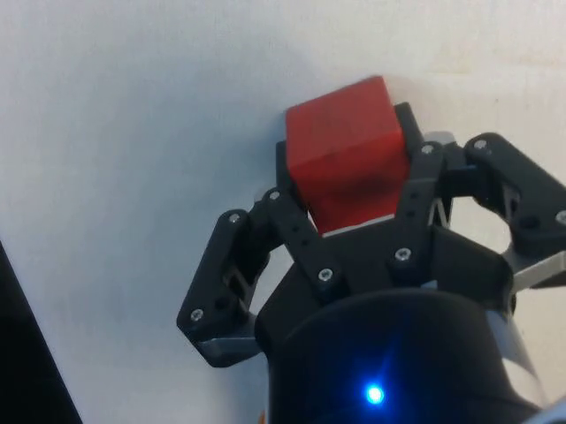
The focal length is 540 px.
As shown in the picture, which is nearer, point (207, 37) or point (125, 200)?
point (207, 37)

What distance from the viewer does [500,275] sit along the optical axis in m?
0.13

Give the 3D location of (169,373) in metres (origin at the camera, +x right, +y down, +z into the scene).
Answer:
(-0.086, 0.113, 0.401)

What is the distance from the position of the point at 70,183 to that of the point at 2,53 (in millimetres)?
74

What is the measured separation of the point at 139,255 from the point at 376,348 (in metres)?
0.24

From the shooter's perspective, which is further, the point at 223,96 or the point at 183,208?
the point at 183,208

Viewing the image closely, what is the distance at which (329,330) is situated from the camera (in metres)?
0.12

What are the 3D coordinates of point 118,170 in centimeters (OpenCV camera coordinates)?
(-9.0, -2.7, 29.1)

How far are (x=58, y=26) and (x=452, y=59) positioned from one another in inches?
7.05

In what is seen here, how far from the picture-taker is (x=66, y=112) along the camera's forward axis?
0.27 meters

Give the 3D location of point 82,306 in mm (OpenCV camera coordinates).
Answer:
(-133, 56, 358)

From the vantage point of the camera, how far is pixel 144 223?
31.3cm

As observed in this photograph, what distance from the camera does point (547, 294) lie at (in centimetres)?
34.0

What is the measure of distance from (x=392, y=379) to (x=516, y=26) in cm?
19.5

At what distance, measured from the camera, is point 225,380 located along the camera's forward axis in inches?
15.91

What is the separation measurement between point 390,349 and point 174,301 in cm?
26.2

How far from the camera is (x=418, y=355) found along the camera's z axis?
0.352ft

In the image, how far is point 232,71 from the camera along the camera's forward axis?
10.02 inches

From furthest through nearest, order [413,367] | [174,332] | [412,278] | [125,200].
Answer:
[174,332] > [125,200] > [412,278] > [413,367]

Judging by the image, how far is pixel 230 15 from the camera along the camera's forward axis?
0.784ft

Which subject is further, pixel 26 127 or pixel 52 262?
pixel 52 262

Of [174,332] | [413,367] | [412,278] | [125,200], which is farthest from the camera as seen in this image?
[174,332]

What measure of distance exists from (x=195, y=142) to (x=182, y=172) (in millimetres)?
21
